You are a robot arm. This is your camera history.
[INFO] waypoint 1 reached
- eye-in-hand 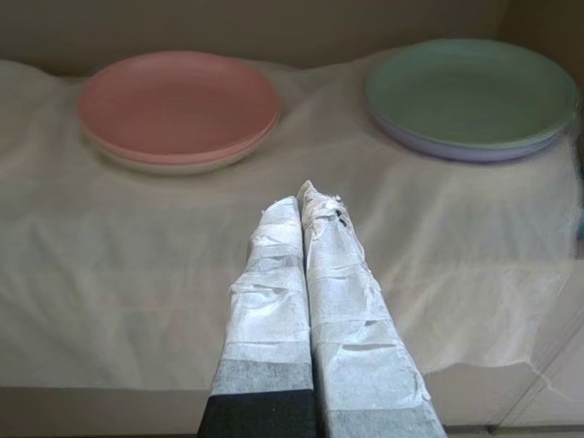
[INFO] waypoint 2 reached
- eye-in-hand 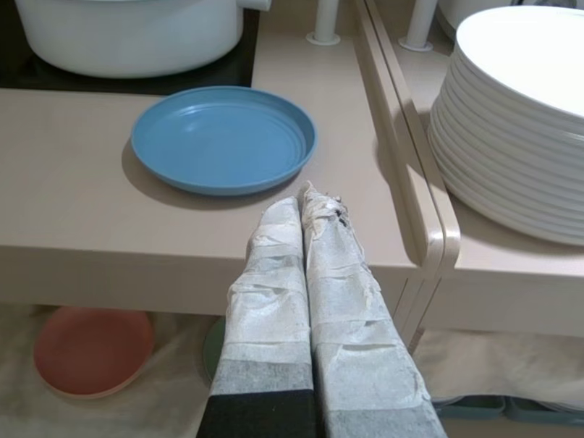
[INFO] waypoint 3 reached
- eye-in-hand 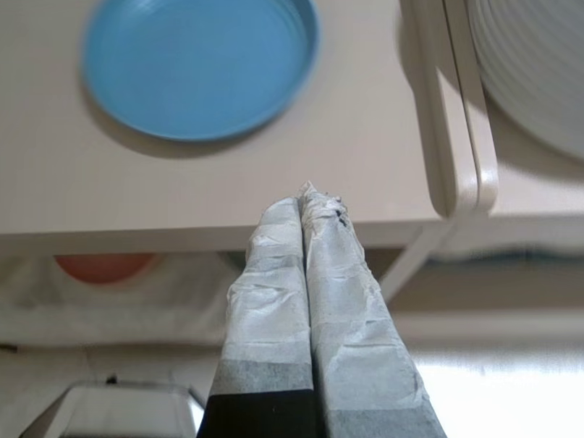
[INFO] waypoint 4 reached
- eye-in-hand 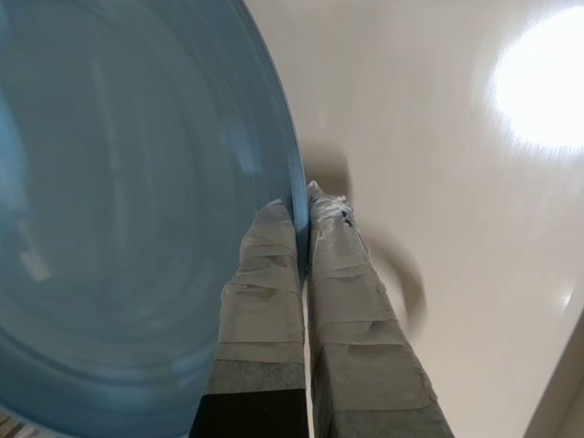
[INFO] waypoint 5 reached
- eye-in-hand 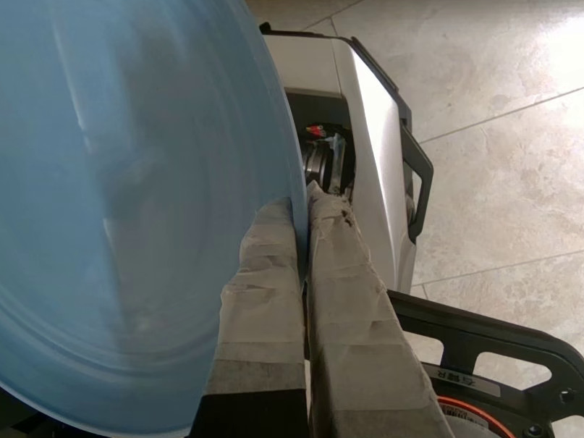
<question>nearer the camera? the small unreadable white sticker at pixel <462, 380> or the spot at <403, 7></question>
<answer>small unreadable white sticker at pixel <462, 380></answer>
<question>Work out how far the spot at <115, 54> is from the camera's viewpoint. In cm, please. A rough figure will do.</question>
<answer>16</answer>
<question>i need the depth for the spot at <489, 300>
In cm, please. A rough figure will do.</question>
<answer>113</answer>
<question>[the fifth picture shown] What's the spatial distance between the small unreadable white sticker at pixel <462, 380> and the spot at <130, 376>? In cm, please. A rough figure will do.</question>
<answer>16</answer>
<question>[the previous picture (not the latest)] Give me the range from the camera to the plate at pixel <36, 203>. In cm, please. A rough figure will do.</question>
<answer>20</answer>
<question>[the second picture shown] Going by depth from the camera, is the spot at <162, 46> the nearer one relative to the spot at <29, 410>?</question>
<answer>Yep</answer>
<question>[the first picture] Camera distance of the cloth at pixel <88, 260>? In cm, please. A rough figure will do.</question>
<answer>40</answer>
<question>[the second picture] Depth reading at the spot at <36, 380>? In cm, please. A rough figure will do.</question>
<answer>72</answer>
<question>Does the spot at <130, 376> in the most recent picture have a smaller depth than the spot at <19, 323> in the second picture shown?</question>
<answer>Yep</answer>
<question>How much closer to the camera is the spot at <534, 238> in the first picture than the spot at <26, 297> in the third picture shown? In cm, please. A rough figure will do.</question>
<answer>32</answer>
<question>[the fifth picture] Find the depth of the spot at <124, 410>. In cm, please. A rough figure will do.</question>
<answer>18</answer>
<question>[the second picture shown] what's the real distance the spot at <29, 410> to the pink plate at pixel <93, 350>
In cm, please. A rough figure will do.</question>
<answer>13</answer>
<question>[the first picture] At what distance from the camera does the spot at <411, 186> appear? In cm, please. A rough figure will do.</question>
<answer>42</answer>
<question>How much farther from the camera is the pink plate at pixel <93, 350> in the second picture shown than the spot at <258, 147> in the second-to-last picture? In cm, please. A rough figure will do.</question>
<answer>61</answer>
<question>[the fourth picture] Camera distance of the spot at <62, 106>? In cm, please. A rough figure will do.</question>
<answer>18</answer>
